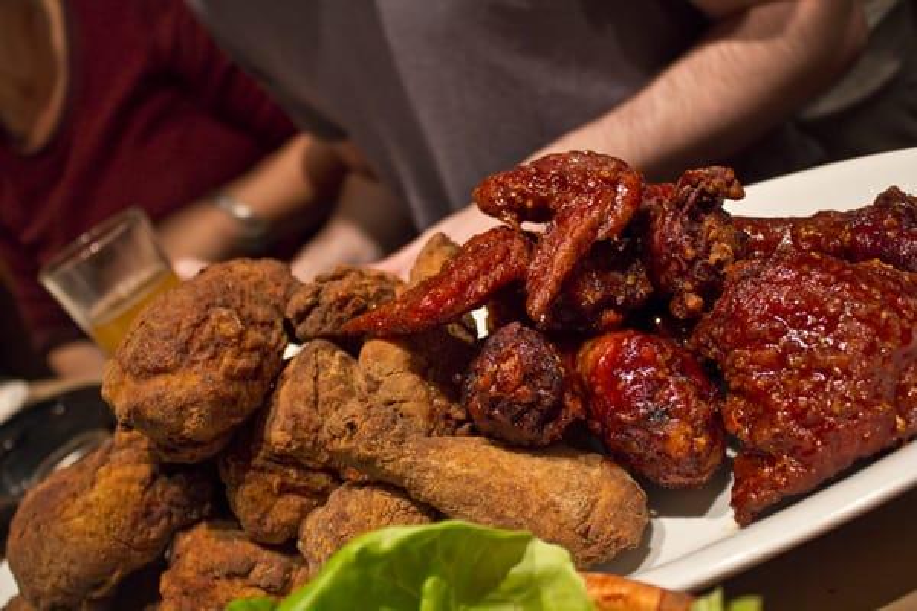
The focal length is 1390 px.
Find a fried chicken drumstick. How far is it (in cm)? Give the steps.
Location: (202, 358)
Edges: (142, 433), (278, 261)
Size in pixels = sqrt((278 - 142)^2 + (433 - 261)^2) = 219 px
Real size: about 6.8 cm
Depth = focal length * real size / size in pixels = 1390 * 6.8 / 219 = 43.2 cm
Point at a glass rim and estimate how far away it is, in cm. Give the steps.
Location: (92, 239)
Edges: (38, 274), (142, 211)
Size in pixels = sqrt((142 - 38)^2 + (274 - 211)^2) = 122 px
Real size: about 6.0 cm
Depth = focal length * real size / size in pixels = 1390 * 6.0 / 122 = 68.4 cm
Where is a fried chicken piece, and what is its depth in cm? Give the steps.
Location: (463, 466)
Edges: (289, 402), (641, 530)
Size in pixels = sqrt((641 - 289)^2 + (530 - 402)^2) = 375 px
Real size: about 11.1 cm
Depth = focal length * real size / size in pixels = 1390 * 11.1 / 375 = 41.1 cm
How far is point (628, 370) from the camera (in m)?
0.407
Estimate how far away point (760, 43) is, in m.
0.562
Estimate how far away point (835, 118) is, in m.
0.631
